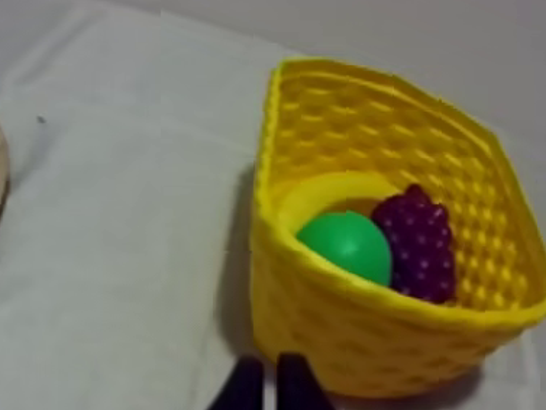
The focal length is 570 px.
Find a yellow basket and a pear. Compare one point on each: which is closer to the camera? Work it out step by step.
Yellow basket: pixel (399, 335), depth ≈ 25.1 cm
Pear: pixel (345, 245), depth ≈ 32.7 cm
Depths: 25.1 < 32.7
Closer: yellow basket
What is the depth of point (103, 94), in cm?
45.0
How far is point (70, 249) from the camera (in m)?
0.331
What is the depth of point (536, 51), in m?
0.570
